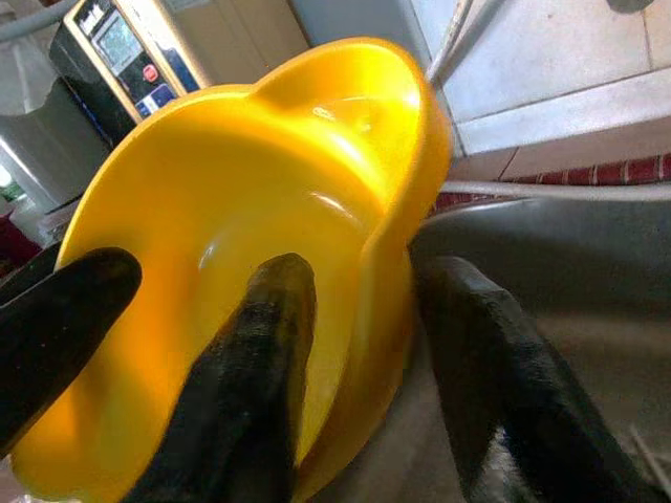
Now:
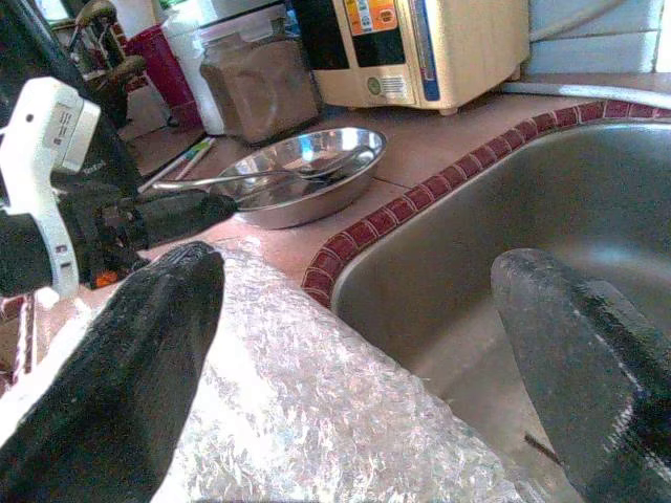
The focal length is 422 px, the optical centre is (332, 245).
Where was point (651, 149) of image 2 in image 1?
[482, 230]
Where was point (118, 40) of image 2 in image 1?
out of view
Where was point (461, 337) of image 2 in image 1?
[383, 461]
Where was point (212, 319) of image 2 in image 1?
on the gripper
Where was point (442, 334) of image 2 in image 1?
[363, 466]
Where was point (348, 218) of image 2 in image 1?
hidden
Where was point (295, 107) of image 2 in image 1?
hidden
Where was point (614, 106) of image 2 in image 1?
[441, 198]
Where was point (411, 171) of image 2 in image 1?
hidden
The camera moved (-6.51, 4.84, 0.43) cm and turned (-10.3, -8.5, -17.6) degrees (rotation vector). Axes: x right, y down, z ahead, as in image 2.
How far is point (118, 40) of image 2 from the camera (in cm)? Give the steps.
Same point in image 1: out of view, so can't triangulate
Estimated depth ~ 72.3 cm
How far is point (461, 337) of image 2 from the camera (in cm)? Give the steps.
Same point in image 1: (383, 461)
Lens distortion: small
With the camera's turn undone = (383, 461) rotated by (10.3, 8.5, 17.6) degrees = (387, 390)
Shift in x = 387 - 461 = -74 px
Pixels from centre = 387 - 332 = 55 px
Depth = (focal length * move right - pixels from centre * move ahead) / shift = (422 * (-6.51) - 55 * 0.43) / (-74) = (-2747.22 - 23.65) / (-74) = -2770.87 / (-74) = 37.4 cm
